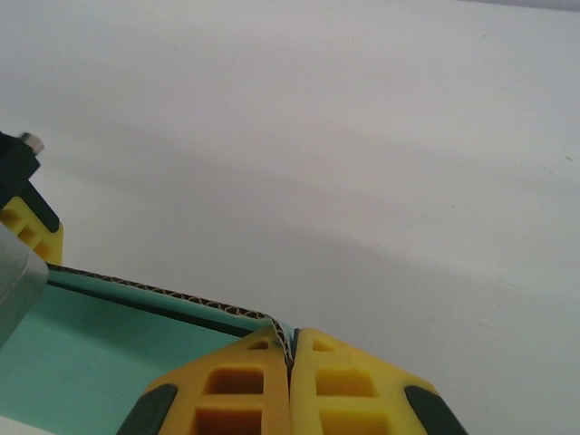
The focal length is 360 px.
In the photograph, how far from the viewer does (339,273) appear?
232mm

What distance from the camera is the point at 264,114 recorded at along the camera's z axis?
323mm

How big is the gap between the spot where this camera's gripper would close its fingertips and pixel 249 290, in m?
0.14

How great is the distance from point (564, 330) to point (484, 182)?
0.11 metres

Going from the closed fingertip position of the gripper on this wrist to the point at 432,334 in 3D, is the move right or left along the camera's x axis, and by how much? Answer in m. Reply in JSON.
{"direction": "right", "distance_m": 0.082}

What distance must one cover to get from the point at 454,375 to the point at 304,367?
16.2 cm

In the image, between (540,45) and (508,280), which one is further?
(540,45)

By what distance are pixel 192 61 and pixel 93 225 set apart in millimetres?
211

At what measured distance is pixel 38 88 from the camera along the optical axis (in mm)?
366

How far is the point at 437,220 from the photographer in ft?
0.82

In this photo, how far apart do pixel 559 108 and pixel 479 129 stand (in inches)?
3.08

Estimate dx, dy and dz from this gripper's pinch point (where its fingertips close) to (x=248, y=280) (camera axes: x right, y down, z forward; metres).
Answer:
(-0.029, 0.006, 0.139)

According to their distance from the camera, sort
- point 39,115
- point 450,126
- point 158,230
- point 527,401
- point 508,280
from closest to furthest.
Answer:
point 527,401
point 508,280
point 158,230
point 450,126
point 39,115

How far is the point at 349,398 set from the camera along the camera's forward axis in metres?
0.06

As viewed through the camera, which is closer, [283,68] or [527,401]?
[527,401]

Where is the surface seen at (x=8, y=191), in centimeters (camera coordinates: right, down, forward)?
(-10.5, -0.9, 13.0)

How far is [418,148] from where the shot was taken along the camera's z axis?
290mm

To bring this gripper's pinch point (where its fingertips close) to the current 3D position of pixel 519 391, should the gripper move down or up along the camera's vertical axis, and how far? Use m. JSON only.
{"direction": "down", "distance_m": 0.058}

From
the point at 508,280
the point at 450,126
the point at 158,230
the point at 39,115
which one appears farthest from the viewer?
the point at 39,115

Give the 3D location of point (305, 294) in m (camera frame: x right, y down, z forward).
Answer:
(0.009, 0.050, 0.225)

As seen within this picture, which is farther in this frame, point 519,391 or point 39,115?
point 39,115

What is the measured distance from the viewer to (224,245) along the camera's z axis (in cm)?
24.9

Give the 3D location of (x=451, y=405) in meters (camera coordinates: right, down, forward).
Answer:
(0.085, 0.100, 0.186)

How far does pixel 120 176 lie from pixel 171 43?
0.20 metres

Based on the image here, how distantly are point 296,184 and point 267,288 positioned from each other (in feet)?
0.29

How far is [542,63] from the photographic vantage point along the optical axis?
13.51 inches

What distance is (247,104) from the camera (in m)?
0.33
